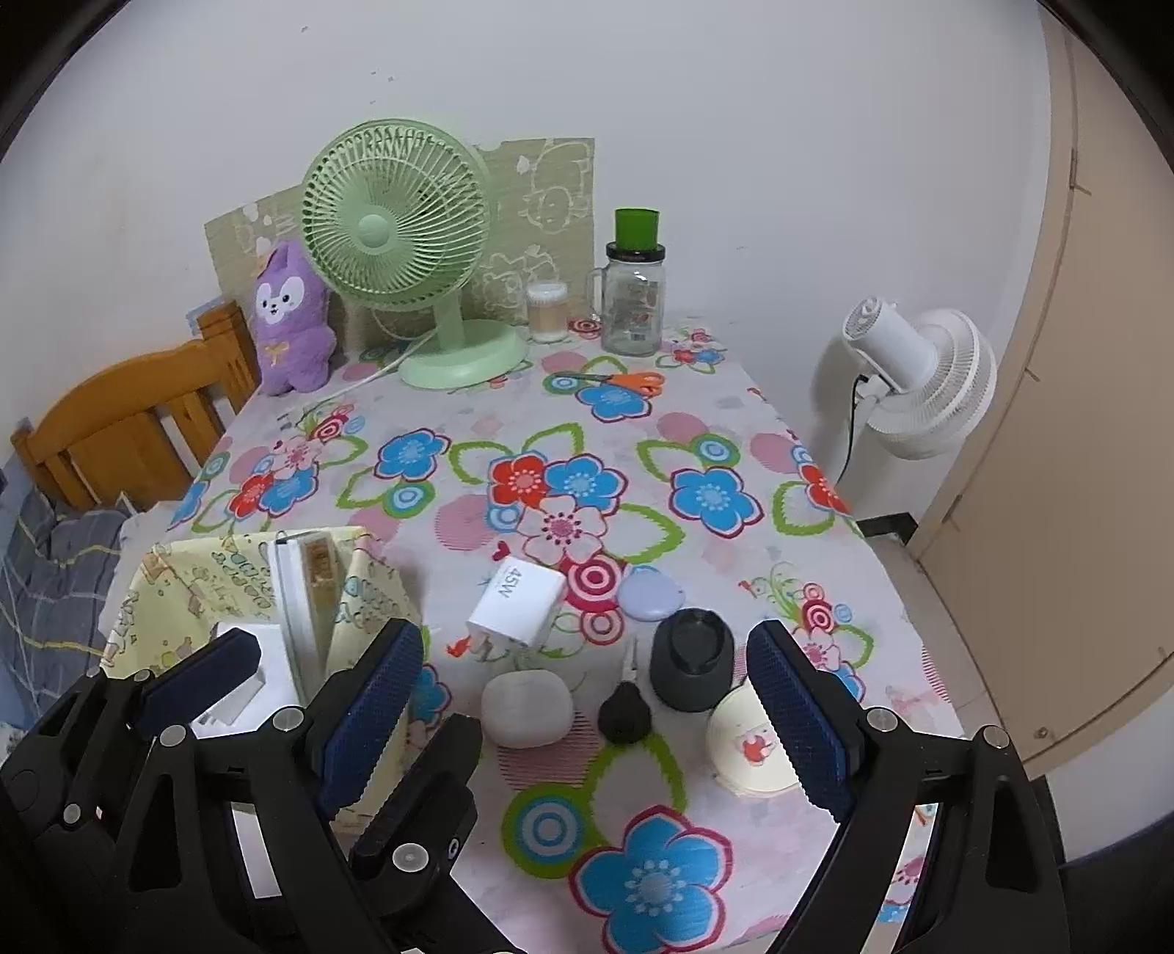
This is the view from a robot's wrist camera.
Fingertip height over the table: 14.7 cm
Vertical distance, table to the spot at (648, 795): 0.0 cm
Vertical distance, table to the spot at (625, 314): 5.8 cm
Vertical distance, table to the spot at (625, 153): 25.7 cm
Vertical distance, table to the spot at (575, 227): 14.5 cm
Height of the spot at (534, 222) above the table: 15.6 cm
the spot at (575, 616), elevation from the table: 0.0 cm
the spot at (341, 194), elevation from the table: 25.4 cm
